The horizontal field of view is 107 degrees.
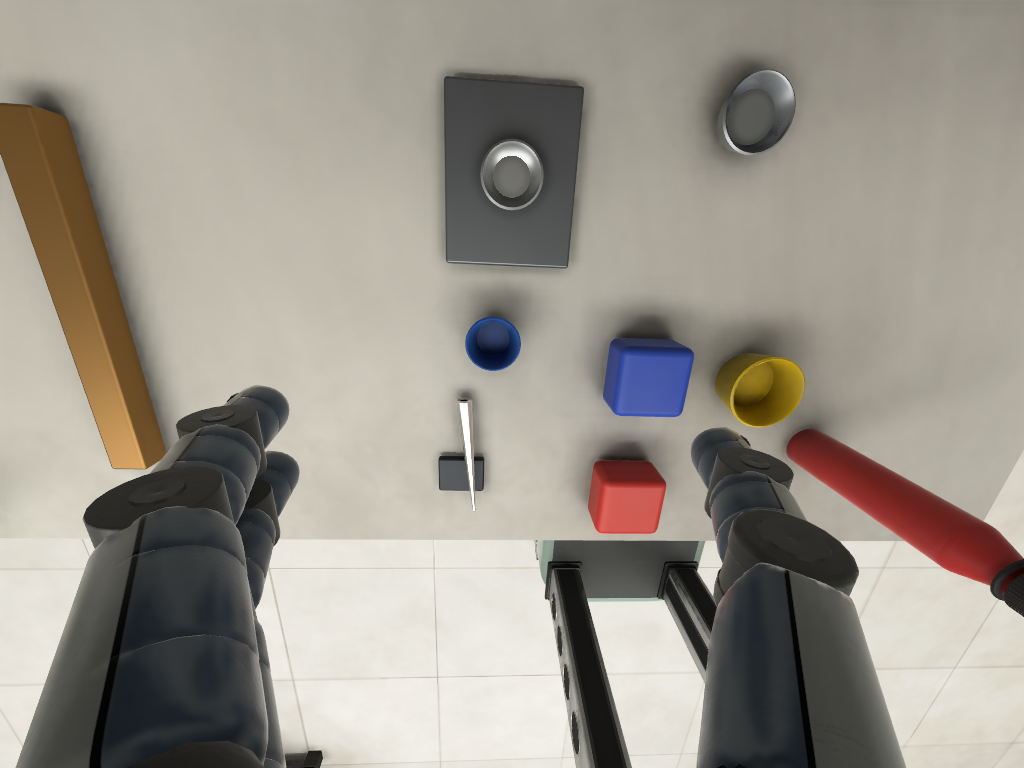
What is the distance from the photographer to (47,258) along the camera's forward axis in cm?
22.0

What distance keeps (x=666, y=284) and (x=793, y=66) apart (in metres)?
0.14

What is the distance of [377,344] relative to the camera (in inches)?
10.46

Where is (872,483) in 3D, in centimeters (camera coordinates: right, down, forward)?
(23.1, 6.4, 24.1)

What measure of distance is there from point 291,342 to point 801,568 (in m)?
0.29

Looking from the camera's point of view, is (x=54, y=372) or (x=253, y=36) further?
(x=54, y=372)

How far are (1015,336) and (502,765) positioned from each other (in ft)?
8.23

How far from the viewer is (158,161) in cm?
22.3

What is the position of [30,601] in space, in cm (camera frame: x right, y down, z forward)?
(-176.8, 79.8, 138.1)

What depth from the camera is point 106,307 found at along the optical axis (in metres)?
0.24

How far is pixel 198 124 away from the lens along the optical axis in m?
0.22

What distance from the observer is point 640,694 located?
171.8 cm

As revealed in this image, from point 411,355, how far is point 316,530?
0.580 ft

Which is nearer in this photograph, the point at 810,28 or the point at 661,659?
the point at 810,28

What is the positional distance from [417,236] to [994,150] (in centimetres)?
37.6

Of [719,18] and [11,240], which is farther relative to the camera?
[11,240]

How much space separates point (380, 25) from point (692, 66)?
17.8cm

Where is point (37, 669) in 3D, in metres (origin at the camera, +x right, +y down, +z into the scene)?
(-1.885, 1.134, 1.495)

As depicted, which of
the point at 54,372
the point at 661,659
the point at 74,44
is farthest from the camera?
the point at 661,659

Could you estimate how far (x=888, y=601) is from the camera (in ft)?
5.22

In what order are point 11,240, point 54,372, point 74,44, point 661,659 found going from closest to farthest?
point 74,44 → point 11,240 → point 54,372 → point 661,659

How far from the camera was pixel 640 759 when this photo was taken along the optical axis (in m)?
1.89

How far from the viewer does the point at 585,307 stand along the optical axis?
26.4 cm
